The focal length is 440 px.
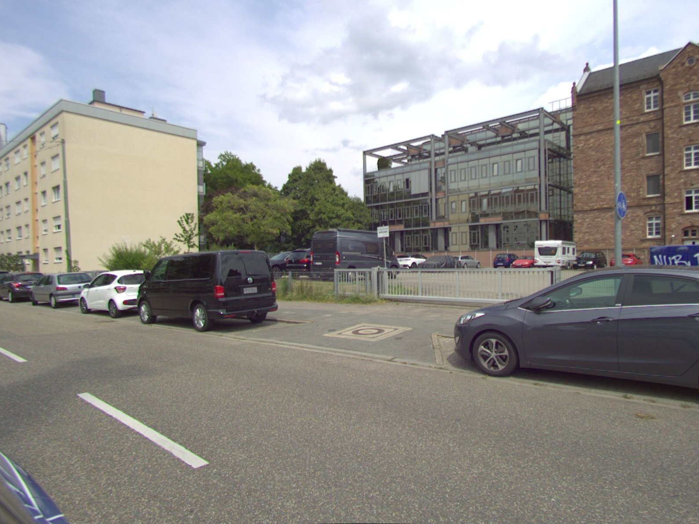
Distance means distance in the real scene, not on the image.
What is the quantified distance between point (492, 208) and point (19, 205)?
53.6 metres

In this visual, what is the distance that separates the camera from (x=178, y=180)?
4703cm

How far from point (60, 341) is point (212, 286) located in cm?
309

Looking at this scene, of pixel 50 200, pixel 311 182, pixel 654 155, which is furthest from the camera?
pixel 311 182

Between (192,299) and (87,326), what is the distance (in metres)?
2.74

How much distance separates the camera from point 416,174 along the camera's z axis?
57.2 metres

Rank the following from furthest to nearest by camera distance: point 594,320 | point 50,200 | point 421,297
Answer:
1. point 50,200
2. point 421,297
3. point 594,320

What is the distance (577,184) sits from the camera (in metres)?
43.8

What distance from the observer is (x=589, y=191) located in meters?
43.0

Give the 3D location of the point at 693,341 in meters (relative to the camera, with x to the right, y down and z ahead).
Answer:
(3.65, 0.82, 4.48)

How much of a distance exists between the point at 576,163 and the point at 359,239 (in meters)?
32.8

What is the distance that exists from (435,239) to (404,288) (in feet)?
141

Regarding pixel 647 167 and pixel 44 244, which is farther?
pixel 44 244

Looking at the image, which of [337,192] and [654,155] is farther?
[337,192]

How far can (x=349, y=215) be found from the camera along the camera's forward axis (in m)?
54.3

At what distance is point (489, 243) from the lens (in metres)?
50.5

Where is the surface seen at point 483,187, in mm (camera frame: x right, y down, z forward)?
(15796, -8519, 50550)

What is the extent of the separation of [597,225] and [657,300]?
43613mm

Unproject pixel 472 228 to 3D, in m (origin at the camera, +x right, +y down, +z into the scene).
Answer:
(14.90, -3.94, 51.84)

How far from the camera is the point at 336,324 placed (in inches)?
395

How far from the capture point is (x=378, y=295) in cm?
1471

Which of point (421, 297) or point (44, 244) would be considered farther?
point (44, 244)

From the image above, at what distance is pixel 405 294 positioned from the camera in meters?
14.3
